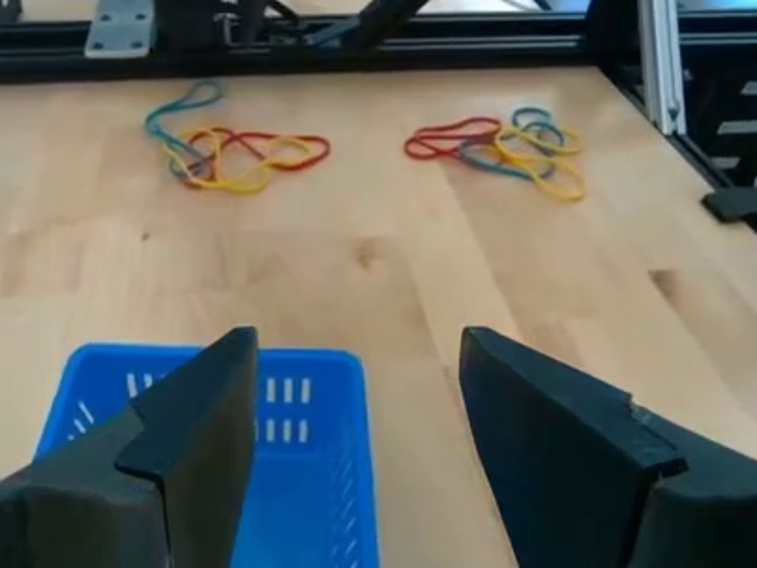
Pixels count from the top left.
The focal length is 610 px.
To face the blue basket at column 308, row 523 head-on, the hand should translate 10 millimeters left and 128 millimeters down.
In the pointing direction, the distance still to close between the jaws and the blue basket is 96 millimeters.
